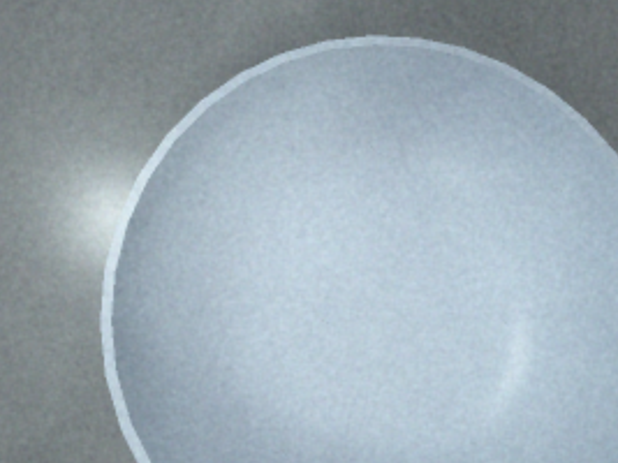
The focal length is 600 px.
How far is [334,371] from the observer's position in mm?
206

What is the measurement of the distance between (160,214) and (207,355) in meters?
0.05

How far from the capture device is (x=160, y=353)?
0.605 ft

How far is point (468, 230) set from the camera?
220mm

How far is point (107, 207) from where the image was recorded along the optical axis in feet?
0.71

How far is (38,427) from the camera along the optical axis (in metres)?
0.20

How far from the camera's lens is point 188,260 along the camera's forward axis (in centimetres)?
19.8

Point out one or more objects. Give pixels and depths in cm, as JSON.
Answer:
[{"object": "bowl", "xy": [390, 309], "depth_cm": 21.2}]

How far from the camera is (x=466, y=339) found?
212 millimetres

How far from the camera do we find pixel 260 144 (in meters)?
0.20

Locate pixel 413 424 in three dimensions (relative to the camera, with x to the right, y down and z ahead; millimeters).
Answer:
(36, 67, 204)

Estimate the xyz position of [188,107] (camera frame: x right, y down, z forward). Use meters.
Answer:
(-0.046, -0.046, 0.228)
